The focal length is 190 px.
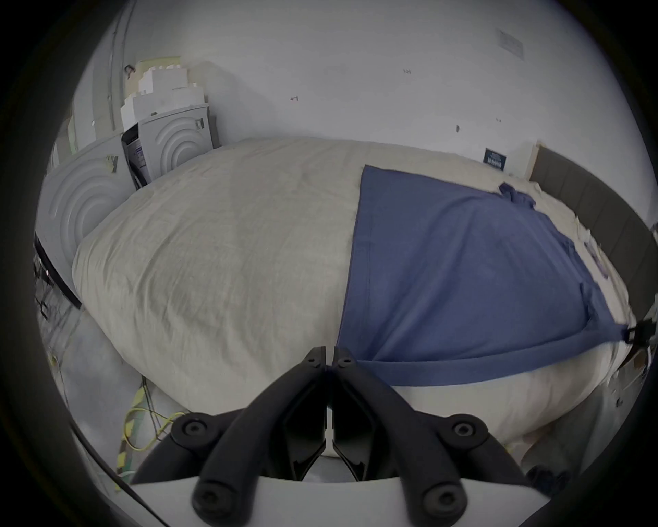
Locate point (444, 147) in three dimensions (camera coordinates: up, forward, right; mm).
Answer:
(693, 887, 682)

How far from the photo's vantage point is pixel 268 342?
0.153 m

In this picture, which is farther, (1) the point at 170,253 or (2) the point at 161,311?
(1) the point at 170,253

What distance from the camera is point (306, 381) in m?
0.073

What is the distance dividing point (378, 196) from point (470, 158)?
1.073 m

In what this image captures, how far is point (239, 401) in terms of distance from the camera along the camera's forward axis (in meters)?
0.116

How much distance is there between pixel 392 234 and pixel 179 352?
290mm

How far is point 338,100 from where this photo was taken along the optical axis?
33.48 inches

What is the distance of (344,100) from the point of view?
0.845m

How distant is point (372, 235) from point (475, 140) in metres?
1.200

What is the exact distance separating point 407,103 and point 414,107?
4.3cm

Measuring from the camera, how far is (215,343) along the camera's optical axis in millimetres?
148

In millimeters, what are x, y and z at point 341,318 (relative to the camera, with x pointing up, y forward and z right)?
(-49, 171, 11)

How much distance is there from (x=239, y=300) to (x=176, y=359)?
91 millimetres

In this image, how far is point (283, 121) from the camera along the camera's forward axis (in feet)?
3.236

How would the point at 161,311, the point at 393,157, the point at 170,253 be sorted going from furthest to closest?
the point at 393,157 → the point at 170,253 → the point at 161,311

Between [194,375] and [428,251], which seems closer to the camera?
[194,375]

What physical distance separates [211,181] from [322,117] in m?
0.860

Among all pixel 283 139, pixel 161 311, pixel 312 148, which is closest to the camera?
pixel 161 311

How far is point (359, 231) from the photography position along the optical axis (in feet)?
0.861

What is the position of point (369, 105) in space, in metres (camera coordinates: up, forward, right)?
(0.888, 0.837, 0.225)

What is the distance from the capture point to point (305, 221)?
283 millimetres

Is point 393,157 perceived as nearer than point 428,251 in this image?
No
